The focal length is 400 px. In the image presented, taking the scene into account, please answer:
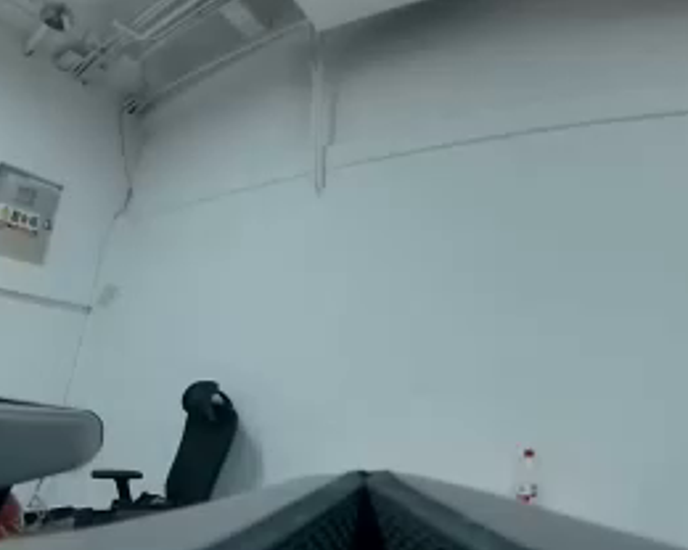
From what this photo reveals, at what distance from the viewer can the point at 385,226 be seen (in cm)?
160.8

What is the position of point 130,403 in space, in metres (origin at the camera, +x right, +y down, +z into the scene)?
(-1.256, 0.750, 2.161)

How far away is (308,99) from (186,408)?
1.66m

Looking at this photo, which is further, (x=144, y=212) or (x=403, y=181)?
(x=144, y=212)

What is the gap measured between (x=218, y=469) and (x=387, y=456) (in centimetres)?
69.8

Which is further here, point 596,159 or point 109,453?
point 109,453

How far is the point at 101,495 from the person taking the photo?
79.04 inches

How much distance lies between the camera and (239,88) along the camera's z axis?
2349 mm

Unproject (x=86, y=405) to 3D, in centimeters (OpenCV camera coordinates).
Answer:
(-172.0, 86.4, 236.1)

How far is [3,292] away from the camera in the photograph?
2018mm

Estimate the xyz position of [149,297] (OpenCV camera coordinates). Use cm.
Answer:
(-116.4, 13.5, 227.8)

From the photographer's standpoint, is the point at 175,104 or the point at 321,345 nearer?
the point at 321,345

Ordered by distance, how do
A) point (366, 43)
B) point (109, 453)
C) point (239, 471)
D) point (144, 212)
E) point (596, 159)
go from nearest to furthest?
point (596, 159) → point (239, 471) → point (366, 43) → point (109, 453) → point (144, 212)

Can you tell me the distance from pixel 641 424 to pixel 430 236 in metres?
0.98

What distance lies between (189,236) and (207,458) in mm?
1224

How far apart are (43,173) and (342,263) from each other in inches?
82.92

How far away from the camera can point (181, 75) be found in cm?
254.5

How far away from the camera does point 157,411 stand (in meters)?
2.03

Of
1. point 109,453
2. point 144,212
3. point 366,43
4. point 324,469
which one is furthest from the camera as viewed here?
point 144,212

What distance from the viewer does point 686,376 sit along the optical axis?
95.9cm

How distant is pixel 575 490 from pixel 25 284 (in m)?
2.96

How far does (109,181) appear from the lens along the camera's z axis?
2618 millimetres

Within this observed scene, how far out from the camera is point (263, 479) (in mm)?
1622
